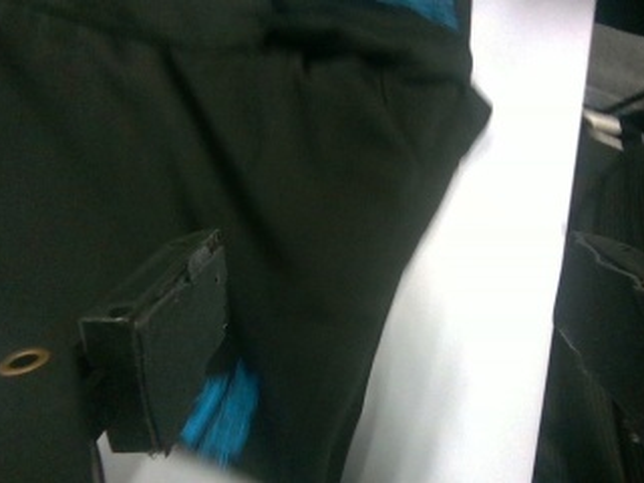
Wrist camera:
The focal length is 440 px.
**Question:** Identify the one closer to the camera: the surface at (327, 182) or the surface at (220, 41).
**Answer:** The surface at (327, 182).

**Question:** The surface at (455, 399) is how far from the camera? I need it in centimeters.
**Answer:** ~15.4 cm.

**Question:** How far is the surface at (365, 232) from me, looking through this camera? I need it in centimeters.
**Answer:** ~18.4 cm.

**Question:** What's the straight distance from the surface at (612, 335) over to the surface at (455, 399)? I need it in centimeters.
**Answer:** ~8.8 cm.

**Question:** What's the depth of the surface at (612, 335) in this frame? I need it in centimeters.
**Answer:** ~7.5 cm.

**Question:** Find the depth of the surface at (381, 39). I need it in centimeters.
**Answer:** ~22.5 cm.

**Question:** distance camera the surface at (123, 63)
I need it in centimeters.
**Answer:** ~21.4 cm.

